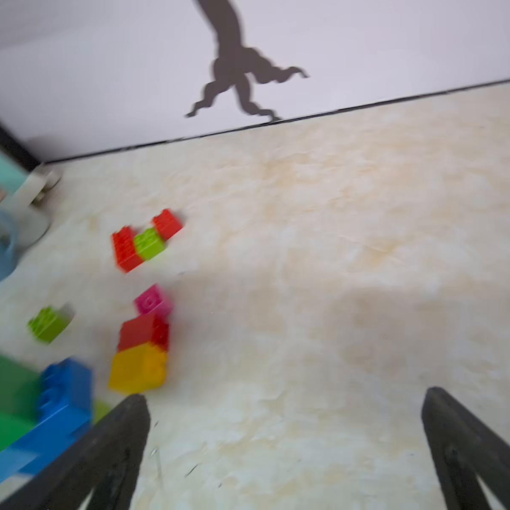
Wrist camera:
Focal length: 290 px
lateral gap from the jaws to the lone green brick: Left: 11.7 inches
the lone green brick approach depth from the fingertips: 8.4 inches
